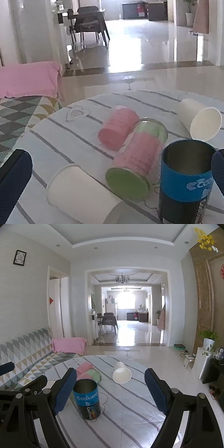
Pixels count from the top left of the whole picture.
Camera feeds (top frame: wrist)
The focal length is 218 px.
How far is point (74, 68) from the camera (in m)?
3.205
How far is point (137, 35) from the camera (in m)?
4.549
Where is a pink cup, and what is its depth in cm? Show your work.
Location: (118, 128)
Edges: (105, 146), (129, 108)
Apparent size = sqrt((129 - 105)^2 + (146 - 108)^2) = 45 px
Actual size ≈ 8.5 cm
Distance = focal length * actual size / apparent size = 218 * 8.5 / 45 = 41.2 cm
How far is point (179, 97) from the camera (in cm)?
55.0
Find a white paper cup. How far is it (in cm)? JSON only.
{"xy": [84, 198], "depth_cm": 23.1}
